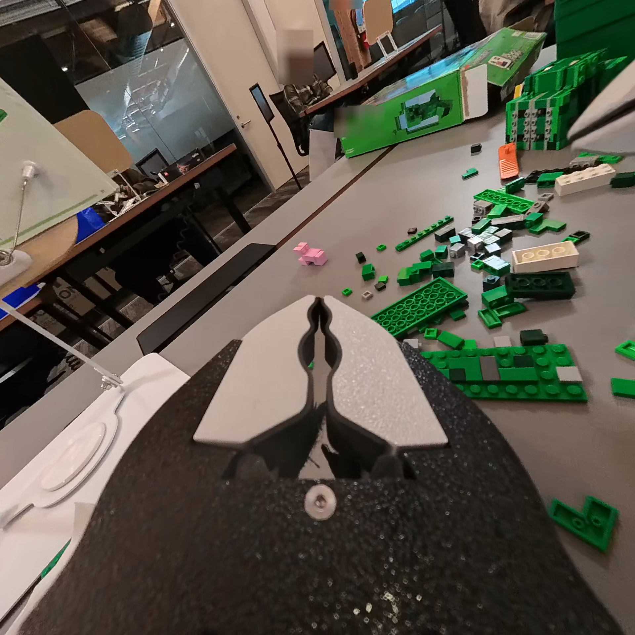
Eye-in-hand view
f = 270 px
Looking at this photo, what's the depth of the built green block at pixel (549, 113) (centimeters)? Answer in JSON. -> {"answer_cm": 26.6}
Is the distance from the camera to the grey table at pixel (343, 213) smaller than the distance from the camera to the long white brick at pixel (584, 178)? Answer in JSON. -> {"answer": false}
The long white brick at pixel (584, 178) from the upturned green plate at pixel (421, 306), distance (centimeters)? Answer in JSON. -> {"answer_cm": 17.2}
Tell which is farther away: the upturned green plate at pixel (421, 306) or the spot at (556, 191). Answer in JSON. -> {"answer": "spot at (556, 191)"}
If you stretched a string from the green box at pixel (429, 109) straight to the built green block at pixel (549, 113), how long would it be (centimeters)? Answer in JSON. -> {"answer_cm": 25.8}
which is deeper the dark green brick at pixel (539, 285) or the green box at pixel (429, 109)
Answer in JSON. -> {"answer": "green box"}
what's the real distance the spot at (470, 152) to the spot at (221, 61)
I need it in centimeters. Answer in JSON. -> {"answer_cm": 436.8}
Need depth of the spot at (169, 413) from the camera. I need it in centimeters. Answer in JSON. -> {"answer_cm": 7.0}
